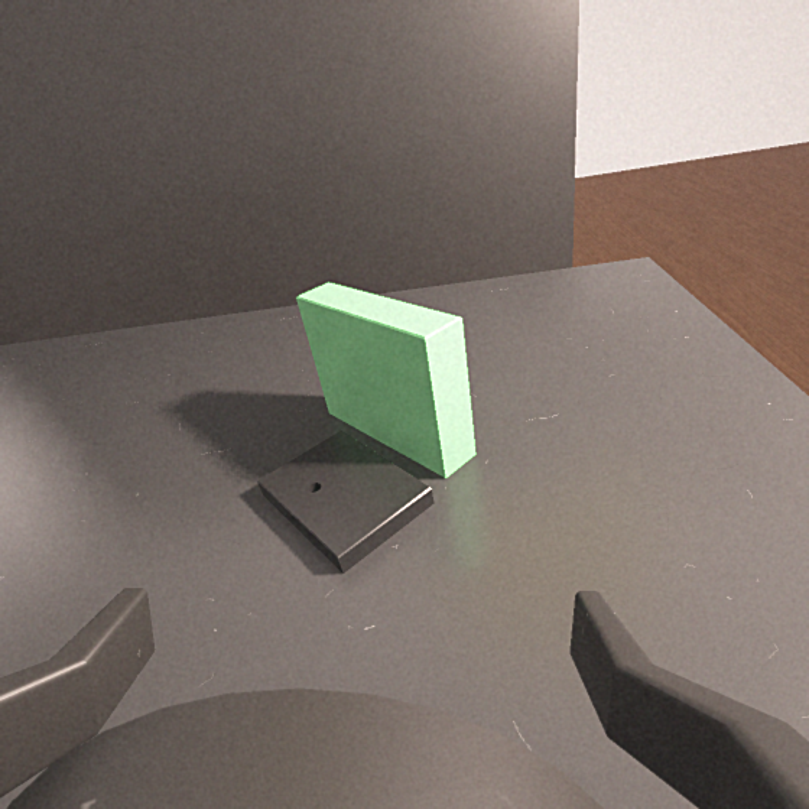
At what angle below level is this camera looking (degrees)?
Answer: about 33 degrees
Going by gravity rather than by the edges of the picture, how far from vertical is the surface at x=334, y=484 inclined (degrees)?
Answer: about 90 degrees
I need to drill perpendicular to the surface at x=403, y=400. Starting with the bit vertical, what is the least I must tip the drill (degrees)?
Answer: about 90 degrees
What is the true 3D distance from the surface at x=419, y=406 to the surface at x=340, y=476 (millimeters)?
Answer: about 50 mm
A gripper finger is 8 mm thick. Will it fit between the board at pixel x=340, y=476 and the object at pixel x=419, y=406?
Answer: yep
